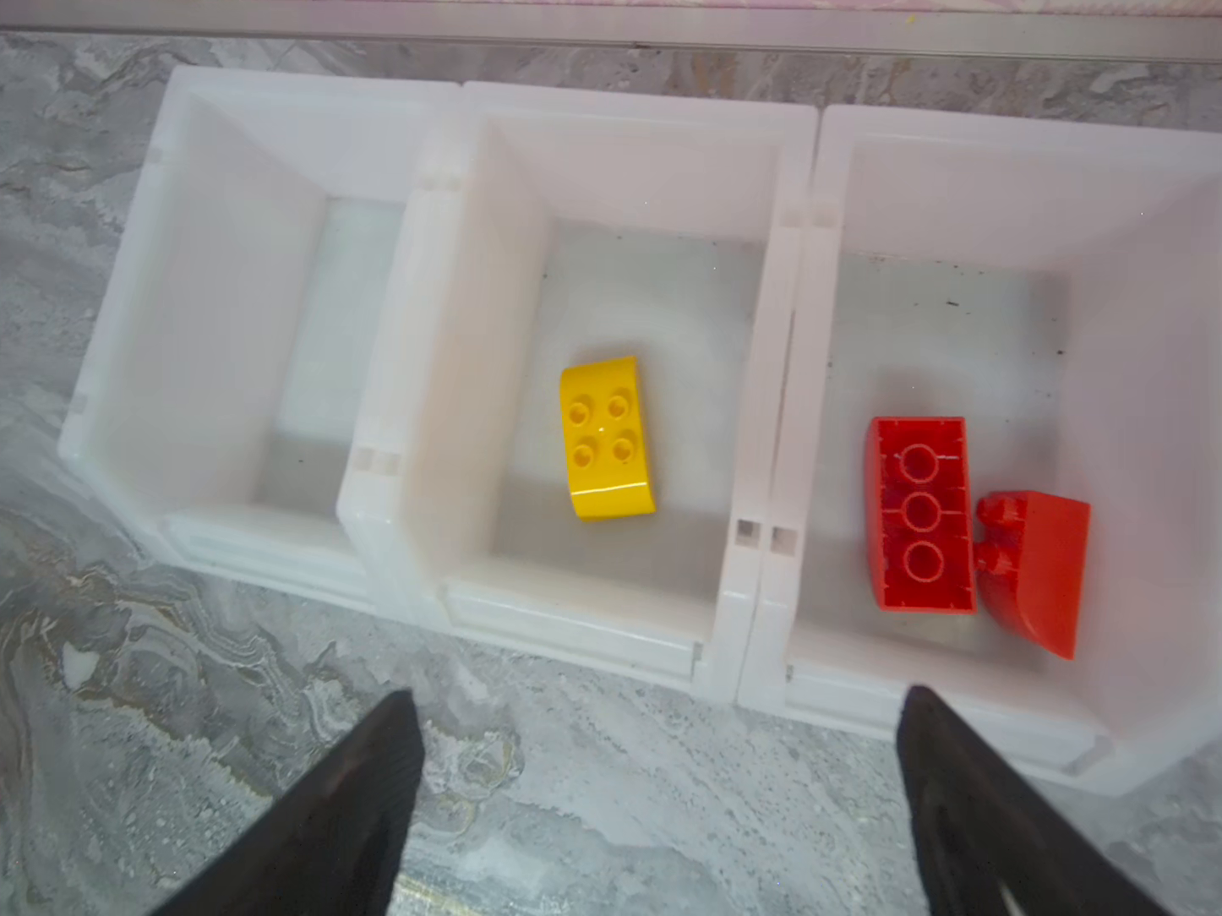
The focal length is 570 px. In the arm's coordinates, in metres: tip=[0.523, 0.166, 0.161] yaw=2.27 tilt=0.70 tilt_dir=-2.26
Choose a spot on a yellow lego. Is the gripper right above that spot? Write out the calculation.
Yellow lego: pixel (608, 456)
Spot straight below the gripper: (693, 625)
Gap right in the picture ≈ -0.034 m
Gap up in the picture ≈ 0.056 m
Picture right, in the arm's axes = (cos(yaw), sin(yaw)) = (cos(2.27), sin(2.27)) = (-0.644, 0.765)
Picture up, in the arm's axes = (-sin(yaw), cos(yaw)) = (-0.765, -0.644)
Move = gap right × picture right + gap up × picture up = -0.034 × (-0.644, 0.765) + 0.056 × (-0.765, -0.644) = (-0.021, -0.062) m
Target = tip + move = (0.523, 0.166) + (-0.021, -0.062) = (0.502, 0.104) m
Length of the move = √((-0.021)² + (-0.062)²) = 0.065 m
Lined up (within 0.02 m)? 0.065 ≥ 0.02, so no
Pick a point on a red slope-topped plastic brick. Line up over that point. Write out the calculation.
Red slope-topped plastic brick: pixel (917, 477)
Spot straight below the gripper: (693, 625)
Gap right in the picture ≈ 0.082 m
Gap up in the picture ≈ 0.046 m
Picture right, in the arm's axes = (cos(yaw), sin(yaw)) = (cos(2.27), sin(2.27)) = (-0.644, 0.765)
Picture up, in the arm's axes = (-sin(yaw), cos(yaw)) = (-0.765, -0.644)
Move = gap right × picture right + gap up × picture up = 0.082 × (-0.644, 0.765) + 0.046 × (-0.765, -0.644) = (-0.088, 0.033) m
Target = tip + move = (0.523, 0.166) + (-0.088, 0.033) = (0.435, 0.199) m
Length of the move = √((-0.088)² + 0.033²) = 0.094 m
Lined up before the move (within 0.02 m)? 0.094 ≥ 0.02, so no
